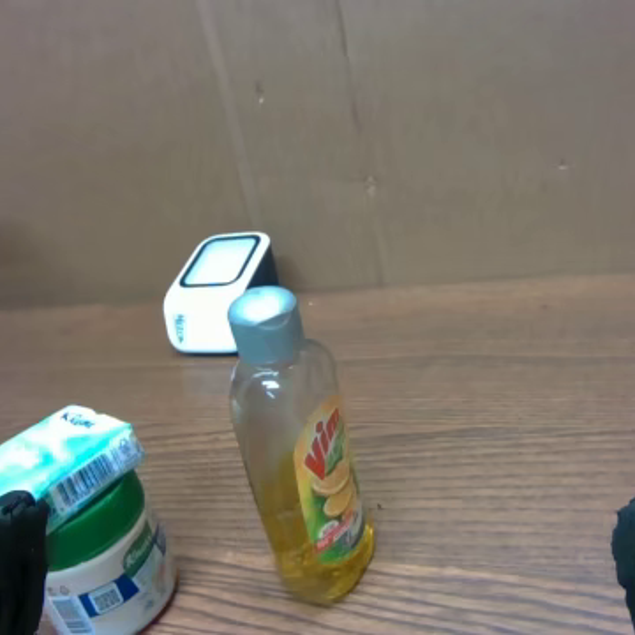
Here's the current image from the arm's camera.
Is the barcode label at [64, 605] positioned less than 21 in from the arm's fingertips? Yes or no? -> Yes
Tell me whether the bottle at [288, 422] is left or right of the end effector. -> Left
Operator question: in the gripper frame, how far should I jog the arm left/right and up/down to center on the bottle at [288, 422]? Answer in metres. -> Left: 0.03 m, then down: 0.08 m
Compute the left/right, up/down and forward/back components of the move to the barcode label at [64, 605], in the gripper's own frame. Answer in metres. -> Left: 0.14 m, then down: 0.17 m, then forward: 0.12 m
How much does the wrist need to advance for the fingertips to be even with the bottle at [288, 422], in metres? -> 0.14 m
